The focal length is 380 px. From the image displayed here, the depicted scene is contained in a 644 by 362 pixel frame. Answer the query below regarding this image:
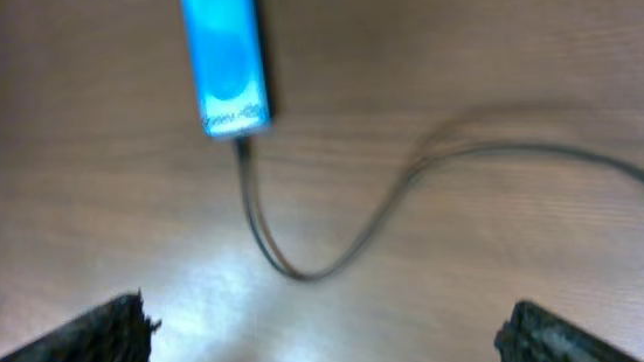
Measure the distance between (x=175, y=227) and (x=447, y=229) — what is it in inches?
10.72

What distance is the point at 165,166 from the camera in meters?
0.39

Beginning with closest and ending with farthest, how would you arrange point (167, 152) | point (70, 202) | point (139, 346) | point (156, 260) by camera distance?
1. point (139, 346)
2. point (167, 152)
3. point (156, 260)
4. point (70, 202)

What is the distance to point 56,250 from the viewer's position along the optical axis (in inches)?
21.21

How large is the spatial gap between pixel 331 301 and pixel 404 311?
60 mm

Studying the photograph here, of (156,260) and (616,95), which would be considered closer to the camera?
(616,95)

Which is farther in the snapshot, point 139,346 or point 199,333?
point 199,333

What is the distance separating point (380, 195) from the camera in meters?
0.26

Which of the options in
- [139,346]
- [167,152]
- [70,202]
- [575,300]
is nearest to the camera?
[139,346]

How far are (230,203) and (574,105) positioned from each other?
267 millimetres

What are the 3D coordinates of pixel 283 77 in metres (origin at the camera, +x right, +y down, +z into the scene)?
(-0.030, -0.081, 0.296)

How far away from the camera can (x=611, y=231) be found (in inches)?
7.71

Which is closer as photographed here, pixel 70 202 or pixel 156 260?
pixel 156 260

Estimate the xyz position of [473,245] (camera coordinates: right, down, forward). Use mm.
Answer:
(95, 40, 234)

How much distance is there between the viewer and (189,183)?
369 millimetres

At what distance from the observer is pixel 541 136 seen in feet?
0.68

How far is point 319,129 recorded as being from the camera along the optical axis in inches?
11.17

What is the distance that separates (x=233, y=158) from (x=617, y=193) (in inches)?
10.75

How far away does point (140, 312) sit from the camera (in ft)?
0.31

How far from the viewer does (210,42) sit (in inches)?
12.50

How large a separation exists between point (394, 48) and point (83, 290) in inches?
20.02

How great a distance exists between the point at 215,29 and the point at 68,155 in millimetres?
310

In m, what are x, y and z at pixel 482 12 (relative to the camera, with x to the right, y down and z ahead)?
(0.093, -0.098, 0.215)
